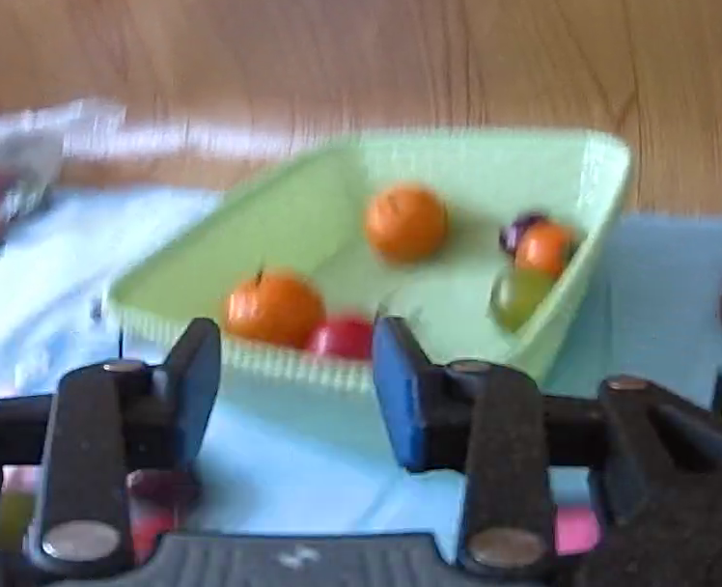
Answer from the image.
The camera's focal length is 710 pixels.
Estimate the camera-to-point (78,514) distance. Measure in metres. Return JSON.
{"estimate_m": 0.063}
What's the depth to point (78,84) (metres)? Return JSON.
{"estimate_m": 0.587}
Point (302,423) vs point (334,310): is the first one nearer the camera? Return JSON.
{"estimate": true}
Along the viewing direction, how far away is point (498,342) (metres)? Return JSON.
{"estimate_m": 0.280}
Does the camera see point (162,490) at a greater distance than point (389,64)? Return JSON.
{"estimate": false}
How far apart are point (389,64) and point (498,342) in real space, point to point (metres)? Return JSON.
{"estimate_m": 0.206}
